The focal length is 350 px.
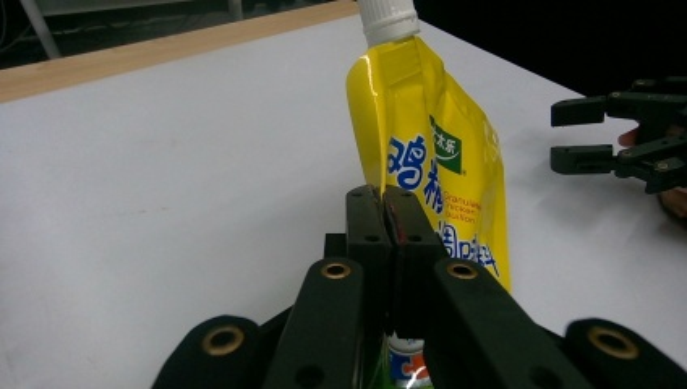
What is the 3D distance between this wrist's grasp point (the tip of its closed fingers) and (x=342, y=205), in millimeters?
146

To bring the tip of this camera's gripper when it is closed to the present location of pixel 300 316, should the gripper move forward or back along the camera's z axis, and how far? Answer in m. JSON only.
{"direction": "back", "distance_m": 0.054}

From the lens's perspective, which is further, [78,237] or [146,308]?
[78,237]

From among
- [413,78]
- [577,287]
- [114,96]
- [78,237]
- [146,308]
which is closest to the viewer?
[413,78]

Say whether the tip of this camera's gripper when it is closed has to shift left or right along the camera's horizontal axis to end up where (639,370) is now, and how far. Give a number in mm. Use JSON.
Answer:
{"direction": "right", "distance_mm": 32}

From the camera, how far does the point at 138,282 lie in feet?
0.655

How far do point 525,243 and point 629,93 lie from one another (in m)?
0.157

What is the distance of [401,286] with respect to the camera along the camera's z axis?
0.267 ft

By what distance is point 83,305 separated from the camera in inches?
7.37

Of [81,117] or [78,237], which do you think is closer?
[78,237]

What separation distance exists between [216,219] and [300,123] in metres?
0.124

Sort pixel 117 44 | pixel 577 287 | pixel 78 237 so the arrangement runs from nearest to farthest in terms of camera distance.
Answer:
1. pixel 78 237
2. pixel 577 287
3. pixel 117 44

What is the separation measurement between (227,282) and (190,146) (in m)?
0.128

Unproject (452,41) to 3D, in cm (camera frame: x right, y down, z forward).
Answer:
(15.4, -21.2, 48.6)

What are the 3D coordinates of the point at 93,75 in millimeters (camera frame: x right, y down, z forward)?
(-242, -115, 338)

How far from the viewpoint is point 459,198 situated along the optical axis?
15.0cm

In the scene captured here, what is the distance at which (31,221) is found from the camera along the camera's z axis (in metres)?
0.217

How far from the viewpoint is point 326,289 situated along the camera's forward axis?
65 mm

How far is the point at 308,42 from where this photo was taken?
1.407ft

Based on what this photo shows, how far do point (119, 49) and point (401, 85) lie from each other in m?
0.393

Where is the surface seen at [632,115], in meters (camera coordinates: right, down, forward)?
(0.231, -0.062, 0.276)

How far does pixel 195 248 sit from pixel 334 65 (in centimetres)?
26.6

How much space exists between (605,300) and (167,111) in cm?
36.6

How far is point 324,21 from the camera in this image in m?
0.504

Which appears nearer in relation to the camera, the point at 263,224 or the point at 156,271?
the point at 156,271

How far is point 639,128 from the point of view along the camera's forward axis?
0.918 feet

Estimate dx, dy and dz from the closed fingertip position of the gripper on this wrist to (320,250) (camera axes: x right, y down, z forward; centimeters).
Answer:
(-2.5, 3.0, 11.7)
